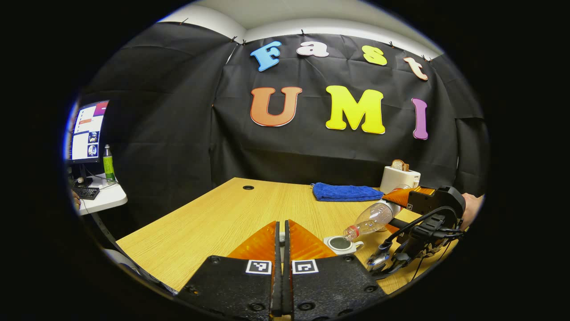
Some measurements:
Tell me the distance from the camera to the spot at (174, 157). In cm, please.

56.3 centimetres

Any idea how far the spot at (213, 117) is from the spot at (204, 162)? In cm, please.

33.0 centimetres

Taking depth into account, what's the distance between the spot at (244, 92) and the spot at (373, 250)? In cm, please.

103.2 centimetres

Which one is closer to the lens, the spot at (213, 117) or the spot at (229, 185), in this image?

The spot at (229, 185)

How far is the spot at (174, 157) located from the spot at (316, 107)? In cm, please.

81.7 centimetres

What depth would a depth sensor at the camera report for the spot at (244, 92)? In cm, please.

78.1 centimetres

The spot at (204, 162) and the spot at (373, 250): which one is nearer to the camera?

The spot at (373, 250)

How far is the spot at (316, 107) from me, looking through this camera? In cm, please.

70.4 centimetres

